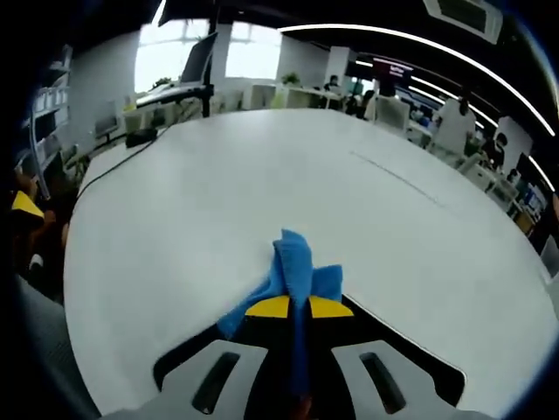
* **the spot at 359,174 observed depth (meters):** 0.32
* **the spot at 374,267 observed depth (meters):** 0.17
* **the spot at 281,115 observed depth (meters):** 0.63
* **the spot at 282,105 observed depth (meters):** 3.36
